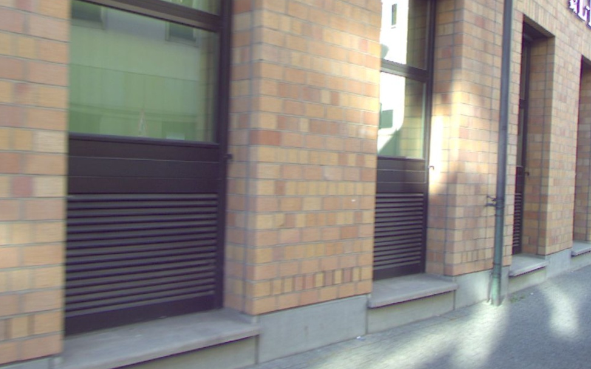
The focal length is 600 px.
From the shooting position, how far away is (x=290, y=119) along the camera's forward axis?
15.7 feet

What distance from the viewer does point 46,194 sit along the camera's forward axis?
11.1 feet

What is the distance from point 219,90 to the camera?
472cm

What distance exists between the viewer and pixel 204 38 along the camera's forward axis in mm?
4906

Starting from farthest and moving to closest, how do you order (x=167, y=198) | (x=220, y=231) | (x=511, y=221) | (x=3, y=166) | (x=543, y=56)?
(x=543, y=56)
(x=511, y=221)
(x=220, y=231)
(x=167, y=198)
(x=3, y=166)

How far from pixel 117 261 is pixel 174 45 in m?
1.66

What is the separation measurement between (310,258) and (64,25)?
8.57 feet

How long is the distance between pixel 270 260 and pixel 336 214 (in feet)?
2.78

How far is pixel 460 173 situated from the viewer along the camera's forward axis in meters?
6.75

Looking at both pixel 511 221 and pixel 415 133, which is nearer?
pixel 415 133

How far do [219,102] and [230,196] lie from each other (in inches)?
28.2

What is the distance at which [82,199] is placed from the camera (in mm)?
3940

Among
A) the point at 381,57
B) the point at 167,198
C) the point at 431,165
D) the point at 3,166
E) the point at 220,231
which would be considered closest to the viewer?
the point at 3,166

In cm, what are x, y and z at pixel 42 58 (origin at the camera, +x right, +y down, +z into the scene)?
(-141, -68, 335)

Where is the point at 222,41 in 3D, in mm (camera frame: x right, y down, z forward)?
(-568, -1064, 4662)

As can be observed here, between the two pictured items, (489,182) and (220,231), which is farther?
(489,182)

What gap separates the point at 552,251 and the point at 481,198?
9.16 ft

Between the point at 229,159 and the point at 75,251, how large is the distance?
138 centimetres

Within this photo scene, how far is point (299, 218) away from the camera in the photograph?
494cm

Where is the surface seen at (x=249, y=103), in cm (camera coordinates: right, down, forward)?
(-36, -60, 467)

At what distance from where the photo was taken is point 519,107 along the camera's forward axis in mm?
7679

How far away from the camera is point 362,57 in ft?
17.8

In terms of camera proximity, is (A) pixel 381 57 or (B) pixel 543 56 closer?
(A) pixel 381 57
